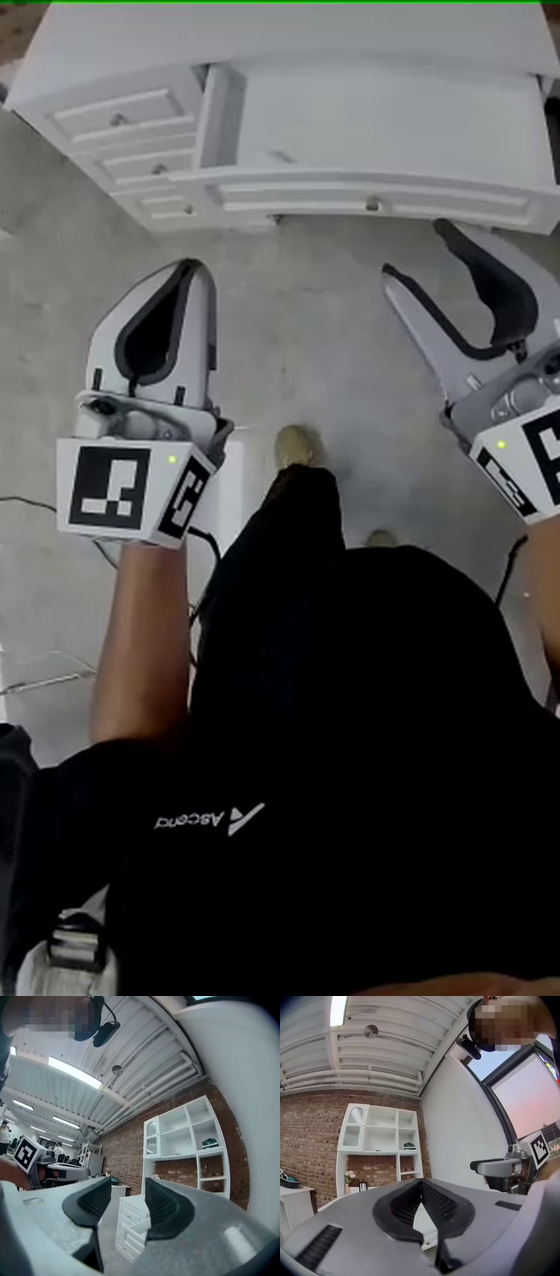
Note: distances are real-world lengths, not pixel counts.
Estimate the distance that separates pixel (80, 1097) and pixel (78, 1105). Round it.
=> 0.5 m
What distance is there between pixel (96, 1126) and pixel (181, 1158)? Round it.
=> 3.7 m
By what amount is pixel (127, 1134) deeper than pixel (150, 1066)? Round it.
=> 1.0 m
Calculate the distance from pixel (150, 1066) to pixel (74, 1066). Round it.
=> 1.5 m
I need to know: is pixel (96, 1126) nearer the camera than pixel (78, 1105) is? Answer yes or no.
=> no
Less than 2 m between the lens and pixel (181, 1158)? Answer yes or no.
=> yes
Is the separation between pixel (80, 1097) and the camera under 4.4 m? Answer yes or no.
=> yes
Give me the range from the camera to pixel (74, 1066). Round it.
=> 1.0 m
